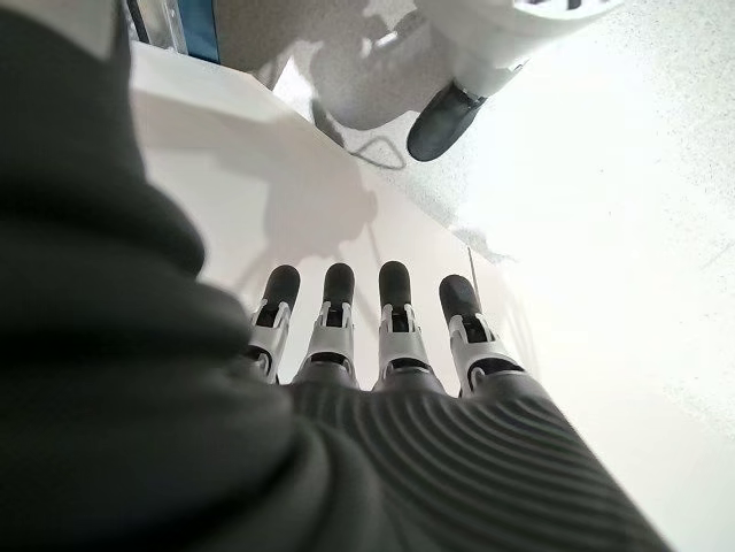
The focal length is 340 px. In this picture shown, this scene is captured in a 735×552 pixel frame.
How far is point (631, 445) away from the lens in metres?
0.300

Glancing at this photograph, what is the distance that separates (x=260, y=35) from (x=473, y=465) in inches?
25.13

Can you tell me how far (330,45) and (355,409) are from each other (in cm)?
57.1

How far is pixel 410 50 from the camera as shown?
1.588 ft

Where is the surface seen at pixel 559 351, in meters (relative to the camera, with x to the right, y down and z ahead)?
(0.245, 0.080, 0.380)

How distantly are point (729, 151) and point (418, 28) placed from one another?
0.435 metres

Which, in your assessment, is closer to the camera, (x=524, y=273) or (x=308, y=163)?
(x=308, y=163)

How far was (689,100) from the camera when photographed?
41.9cm

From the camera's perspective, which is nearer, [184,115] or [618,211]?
[184,115]

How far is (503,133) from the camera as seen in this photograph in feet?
1.609

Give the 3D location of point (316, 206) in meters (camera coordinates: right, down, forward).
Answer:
(-0.018, -0.062, 0.292)

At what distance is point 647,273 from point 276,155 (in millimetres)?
548

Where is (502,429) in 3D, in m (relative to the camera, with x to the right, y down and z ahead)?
(0.032, 0.030, 0.068)

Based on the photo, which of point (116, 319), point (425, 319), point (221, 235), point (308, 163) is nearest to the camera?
point (116, 319)

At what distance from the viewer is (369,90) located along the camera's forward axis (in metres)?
0.512

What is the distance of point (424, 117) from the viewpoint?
50.0 centimetres

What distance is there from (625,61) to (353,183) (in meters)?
0.381

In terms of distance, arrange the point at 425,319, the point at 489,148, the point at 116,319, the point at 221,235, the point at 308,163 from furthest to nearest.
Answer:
the point at 489,148 > the point at 308,163 > the point at 425,319 > the point at 221,235 > the point at 116,319

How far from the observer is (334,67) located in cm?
51.3

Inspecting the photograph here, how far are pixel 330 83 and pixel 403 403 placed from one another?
0.553m

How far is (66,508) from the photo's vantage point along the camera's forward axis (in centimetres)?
3.9

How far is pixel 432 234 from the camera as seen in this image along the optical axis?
1.376 ft

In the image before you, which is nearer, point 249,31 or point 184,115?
point 184,115
